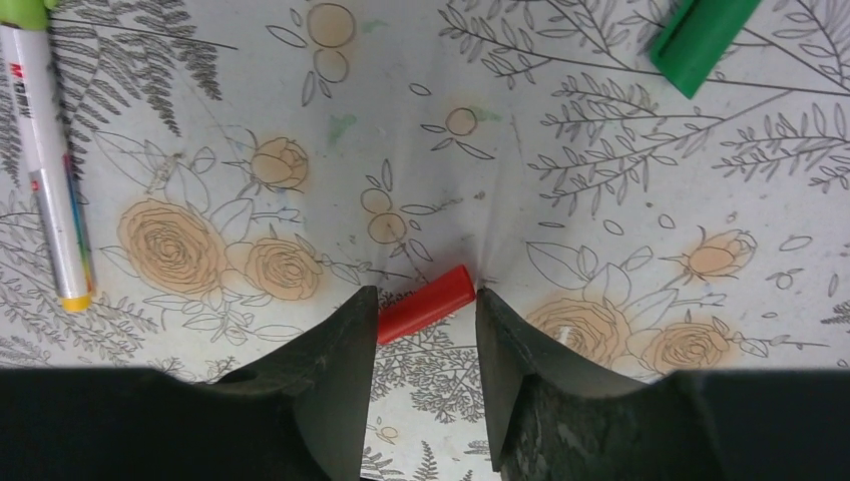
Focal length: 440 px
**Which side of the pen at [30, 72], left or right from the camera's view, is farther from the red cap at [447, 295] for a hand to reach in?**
left

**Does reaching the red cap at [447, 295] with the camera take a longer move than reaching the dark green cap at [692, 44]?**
yes

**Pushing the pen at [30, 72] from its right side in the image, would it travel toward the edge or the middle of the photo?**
the edge

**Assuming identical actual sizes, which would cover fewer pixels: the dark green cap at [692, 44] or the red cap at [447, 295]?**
the red cap

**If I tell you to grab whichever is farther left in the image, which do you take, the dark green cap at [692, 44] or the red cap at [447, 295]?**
the red cap

